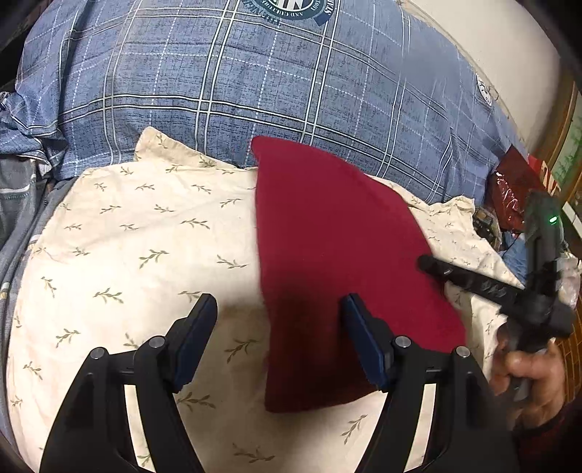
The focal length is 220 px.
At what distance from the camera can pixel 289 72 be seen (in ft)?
0.84

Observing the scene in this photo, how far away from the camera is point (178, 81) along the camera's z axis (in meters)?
0.22

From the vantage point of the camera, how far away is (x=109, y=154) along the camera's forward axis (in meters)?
0.25

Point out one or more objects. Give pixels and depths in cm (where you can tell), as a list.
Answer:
- dark red garment (327,255)
- cream leaf-print cloth (146,255): 16.0 cm
- blue plaid quilt (255,91): 25.8 cm
- red plastic bag (509,189)

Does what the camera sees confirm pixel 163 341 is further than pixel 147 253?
No

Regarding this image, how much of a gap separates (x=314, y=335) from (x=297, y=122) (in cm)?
28.0

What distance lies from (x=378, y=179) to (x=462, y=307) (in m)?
0.25

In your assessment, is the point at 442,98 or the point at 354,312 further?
the point at 442,98

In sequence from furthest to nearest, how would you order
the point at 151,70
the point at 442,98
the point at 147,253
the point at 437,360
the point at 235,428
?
the point at 442,98, the point at 151,70, the point at 147,253, the point at 235,428, the point at 437,360

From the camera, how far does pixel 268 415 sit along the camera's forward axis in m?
0.11

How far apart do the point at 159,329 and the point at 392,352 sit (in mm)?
137

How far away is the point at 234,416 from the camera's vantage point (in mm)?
101

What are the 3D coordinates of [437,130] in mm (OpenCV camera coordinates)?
(316, -216, 330)

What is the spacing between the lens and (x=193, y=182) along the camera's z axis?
0.833 feet

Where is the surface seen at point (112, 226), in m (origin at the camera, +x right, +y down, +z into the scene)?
(-0.166, -0.011, 0.176)

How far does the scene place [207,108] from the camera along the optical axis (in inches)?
9.91

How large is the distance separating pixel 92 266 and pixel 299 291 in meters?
0.17

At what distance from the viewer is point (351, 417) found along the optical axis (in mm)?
112
